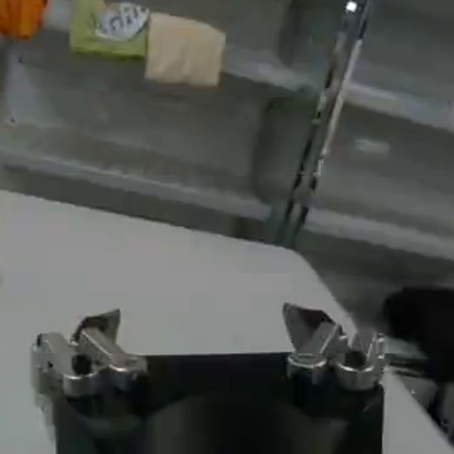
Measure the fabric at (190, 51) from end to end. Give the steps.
Actual span ≈ 18.4 cm
Endpoints: (149, 46), (221, 56)
Span in pixels = √((221 - 149)² + (56 - 46)²) = 73 px
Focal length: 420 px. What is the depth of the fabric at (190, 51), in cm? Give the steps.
Depth = focal length · actual span / span in pixels = 420 · 18.4 / 73 = 105.9 cm
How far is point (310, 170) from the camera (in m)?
1.053
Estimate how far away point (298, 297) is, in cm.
49.7
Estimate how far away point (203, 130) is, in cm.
148.2
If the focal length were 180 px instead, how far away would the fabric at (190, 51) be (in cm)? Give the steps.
Depth = focal length · actual span / span in pixels = 180 · 18.4 / 73 = 45.4 cm
